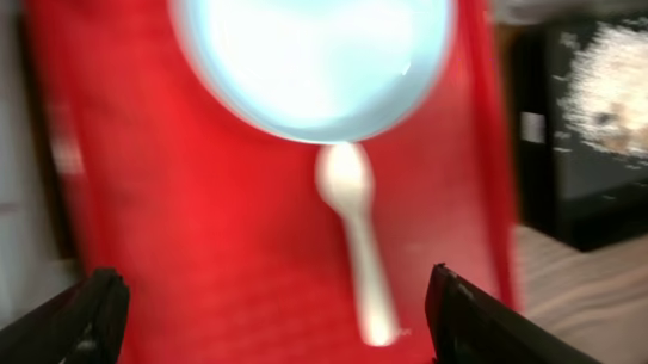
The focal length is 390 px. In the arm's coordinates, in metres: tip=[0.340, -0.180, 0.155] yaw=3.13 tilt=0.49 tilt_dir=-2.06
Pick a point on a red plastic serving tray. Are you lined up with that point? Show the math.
Red plastic serving tray: at (203, 215)
Going straight down, the gripper lands at: (215, 194)
Gap right in the picture ≈ -0.008 m
Gap up in the picture ≈ -0.014 m
Picture right, in the arm's axes = (cos(yaw), sin(yaw)) = (cos(3.13), sin(3.13)) = (-1.000, 0.012)
Picture up, in the arm's axes = (-sin(yaw), cos(yaw)) = (-0.012, -1.000)
Move = gap right · picture right + gap up · picture up = -0.008 · (-1.000, 0.012) + (-0.014) · (-0.012, -1.000) = (0.008, 0.014) m
Target = tip + move = (0.340, -0.180) + (0.008, 0.014) = (0.348, -0.166) m
Distance to move = √(0.008² + 0.014²) = 0.016 m
Lined up (within 0.02 m)? 0.016 < 0.02, so yes
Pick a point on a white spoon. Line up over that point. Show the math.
White spoon: at (344, 173)
Going straight down, the gripper lands at: (215, 194)
Gap right in the picture ≈ 0.087 m
Gap up in the picture ≈ 0.013 m
Picture right, in the arm's axes = (cos(yaw), sin(yaw)) = (cos(3.13), sin(3.13)) = (-1.000, 0.012)
Picture up, in the arm's axes = (-sin(yaw), cos(yaw)) = (-0.012, -1.000)
Move = gap right · picture right + gap up · picture up = 0.087 · (-1.000, 0.012) + 0.013 · (-0.012, -1.000) = (-0.087, -0.012) m
Target = tip + move = (0.340, -0.180) + (-0.087, -0.012) = (0.253, -0.192) m
Distance to move = √((-0.087)² + (-0.012)²) = 0.088 m
Lined up already (within 0.02 m)? 0.088 ≥ 0.02, so no
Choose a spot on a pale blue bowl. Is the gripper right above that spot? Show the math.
Pale blue bowl: at (313, 12)
Going straight down, the gripper lands at: (215, 194)
Gap right in the picture ≈ 0.063 m
Gap up in the picture ≈ 0.122 m
Picture right, in the arm's axes = (cos(yaw), sin(yaw)) = (cos(3.13), sin(3.13)) = (-1.000, 0.012)
Picture up, in the arm's axes = (-sin(yaw), cos(yaw)) = (-0.012, -1.000)
Move = gap right · picture right + gap up · picture up = 0.063 · (-1.000, 0.012) + 0.122 · (-0.012, -1.000) = (-0.064, -0.121) m
Target = tip + move = (0.340, -0.180) + (-0.064, -0.121) = (0.276, -0.301) m
Distance to move = √((-0.064)² + (-0.121)²) = 0.137 m
Lined up (within 0.02 m)? 0.137 ≥ 0.02, so no
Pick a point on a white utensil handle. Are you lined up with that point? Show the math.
White utensil handle: at (376, 310)
Going straight down, the gripper lands at: (215, 194)
Gap right in the picture ≈ 0.116 m
Gap up in the picture ≈ -0.088 m
Picture right, in the arm's axes = (cos(yaw), sin(yaw)) = (cos(3.13), sin(3.13)) = (-1.000, 0.012)
Picture up, in the arm's axes = (-sin(yaw), cos(yaw)) = (-0.012, -1.000)
Move = gap right · picture right + gap up · picture up = 0.116 · (-1.000, 0.012) + (-0.088) · (-0.012, -1.000) = (-0.115, 0.089) m
Target = tip + move = (0.340, -0.180) + (-0.115, 0.089) = (0.225, -0.091) m
Distance to move = √((-0.115)² + 0.089²) = 0.145 m
Lined up (within 0.02 m)? 0.145 ≥ 0.02, so no
